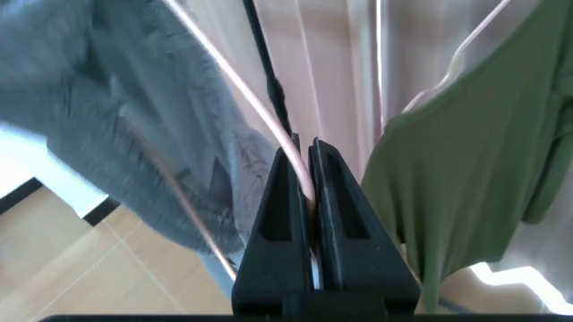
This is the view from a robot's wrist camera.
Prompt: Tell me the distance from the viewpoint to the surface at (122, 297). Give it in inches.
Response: 52.8 inches

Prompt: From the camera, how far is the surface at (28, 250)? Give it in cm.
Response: 170.5 centimeters

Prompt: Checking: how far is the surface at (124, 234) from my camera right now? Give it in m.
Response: 1.598 meters

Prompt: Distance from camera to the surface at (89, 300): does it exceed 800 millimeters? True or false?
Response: true

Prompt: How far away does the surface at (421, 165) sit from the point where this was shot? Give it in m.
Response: 0.302 meters

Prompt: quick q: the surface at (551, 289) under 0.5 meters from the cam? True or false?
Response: false

